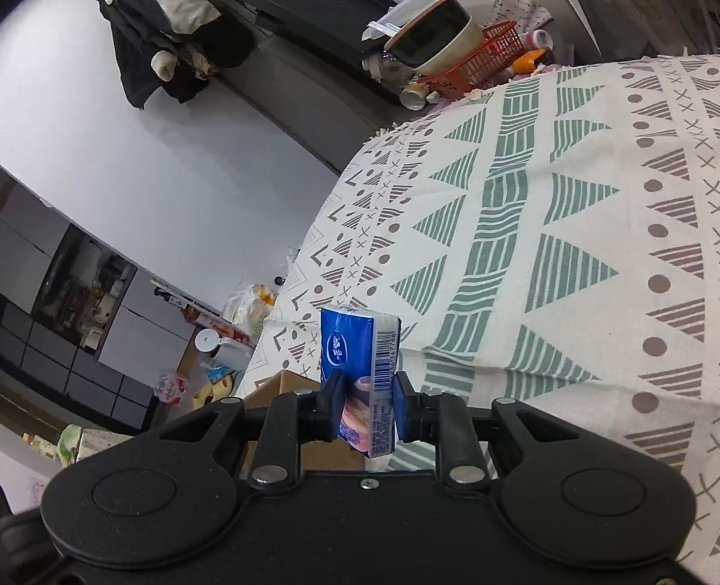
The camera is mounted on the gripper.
So how far away from us is pixel (167, 407) in this picture?
1) 118 centimetres
2) 234 centimetres
3) 465 centimetres
4) 924 centimetres
Answer: 2)
Say how far pixel (192, 85) is from pixel (226, 172).
1) 29 centimetres
2) 45 centimetres
Answer: 2)
Checking: how far is pixel (192, 85) from my camera right now?
1) 248 centimetres
2) 107 centimetres
3) 163 centimetres
Answer: 2)
Which is nearest the camera out of pixel (290, 208) and pixel (226, 172)?
1) pixel (290, 208)
2) pixel (226, 172)
Answer: 2)
Is pixel (366, 43) in front of pixel (94, 367), as seen from the camera?
1) No
2) Yes
Answer: 2)
How far does pixel (265, 202) lie from the point of view of this shot?
1) 294 centimetres
2) 586 centimetres
3) 148 centimetres
Answer: 3)
How far off is pixel (290, 208) from pixel (167, 407)?
1) 332 centimetres
2) 204 centimetres
Answer: 2)
What is the direct line distance between pixel (366, 43) and pixel (265, 202)?
1) 104 centimetres
2) 59 centimetres
Answer: 1)
